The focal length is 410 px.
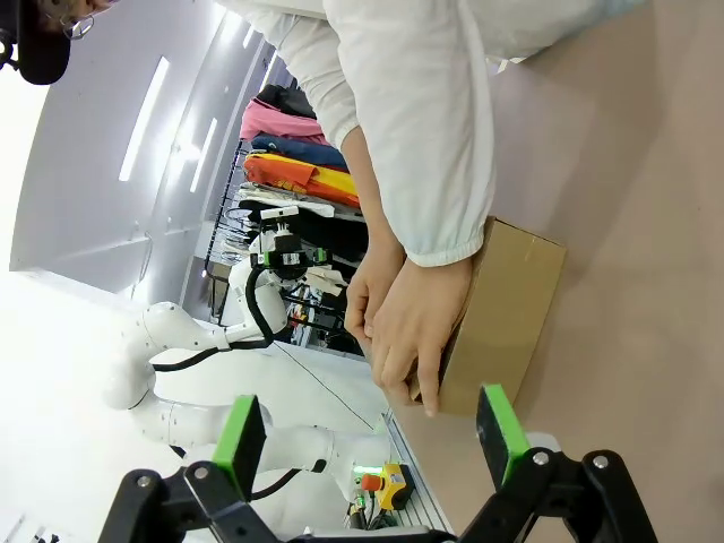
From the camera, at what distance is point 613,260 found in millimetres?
291

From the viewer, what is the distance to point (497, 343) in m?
0.36

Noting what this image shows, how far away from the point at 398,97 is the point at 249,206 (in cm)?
184.5

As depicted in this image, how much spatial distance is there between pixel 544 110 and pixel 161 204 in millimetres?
4292

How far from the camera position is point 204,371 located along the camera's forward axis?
6.147 feet

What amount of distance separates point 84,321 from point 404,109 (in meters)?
1.90

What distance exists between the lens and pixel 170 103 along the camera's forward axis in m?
3.28

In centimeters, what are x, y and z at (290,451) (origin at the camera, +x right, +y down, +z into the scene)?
(-16.5, 39.0, 86.8)

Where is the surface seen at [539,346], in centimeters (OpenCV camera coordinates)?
(16.6, 6.3, 36.2)

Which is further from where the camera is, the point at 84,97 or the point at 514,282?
the point at 84,97

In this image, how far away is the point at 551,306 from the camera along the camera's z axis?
14.22 inches

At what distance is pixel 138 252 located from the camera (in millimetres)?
3704

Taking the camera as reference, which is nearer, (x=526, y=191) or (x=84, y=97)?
(x=526, y=191)

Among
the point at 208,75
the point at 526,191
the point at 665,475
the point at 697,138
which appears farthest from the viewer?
the point at 208,75

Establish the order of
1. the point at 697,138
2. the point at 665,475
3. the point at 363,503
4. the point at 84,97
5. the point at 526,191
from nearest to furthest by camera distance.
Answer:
the point at 665,475 < the point at 697,138 < the point at 526,191 < the point at 363,503 < the point at 84,97

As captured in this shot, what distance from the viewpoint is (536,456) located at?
0.09m

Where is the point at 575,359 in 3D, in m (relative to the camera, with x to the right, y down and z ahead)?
(0.178, 0.066, 0.309)

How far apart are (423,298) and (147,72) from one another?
3.27 meters

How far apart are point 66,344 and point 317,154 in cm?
150.6

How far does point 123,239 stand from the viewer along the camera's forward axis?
10.701ft

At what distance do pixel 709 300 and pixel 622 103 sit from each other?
0.689ft

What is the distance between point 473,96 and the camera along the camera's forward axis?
0.977 ft

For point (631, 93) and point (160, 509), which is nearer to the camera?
point (160, 509)
